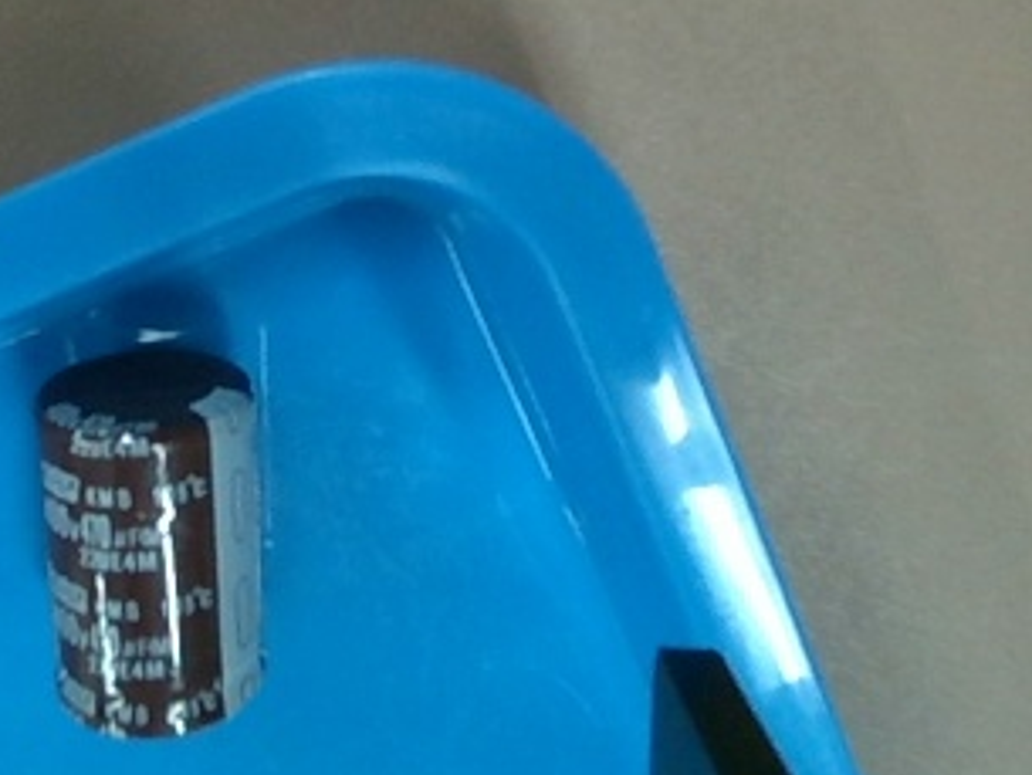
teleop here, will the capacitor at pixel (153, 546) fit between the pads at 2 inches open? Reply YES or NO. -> YES
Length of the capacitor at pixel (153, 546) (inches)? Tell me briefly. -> around 2 inches
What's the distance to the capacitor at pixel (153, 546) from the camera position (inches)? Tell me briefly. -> I'd estimate 7 inches.
